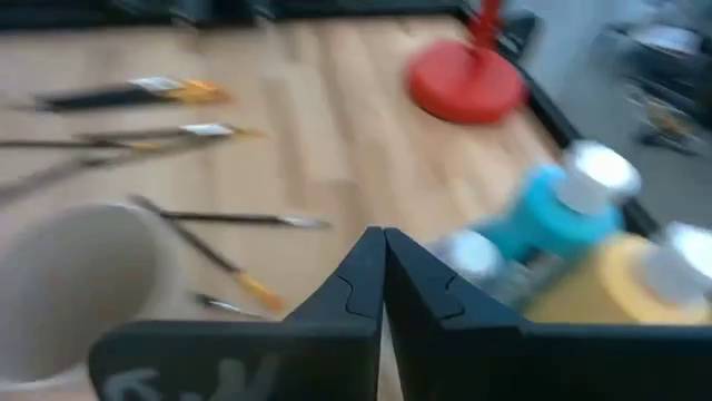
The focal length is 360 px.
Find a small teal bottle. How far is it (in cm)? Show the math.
Location: (564, 216)
Opposite edges: (519, 191), (573, 263)
Size in the image = √((573 - 519)² + (263 - 191)²) = 90 px
True size ≈ 4.5 cm
Distance = focal length × true size / size in the image = 360 × 4.5 / 90 = 18.0 cm
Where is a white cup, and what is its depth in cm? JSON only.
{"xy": [92, 271], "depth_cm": 19.9}
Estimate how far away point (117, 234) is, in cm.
18.9
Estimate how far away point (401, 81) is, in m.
0.468
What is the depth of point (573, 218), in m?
0.175
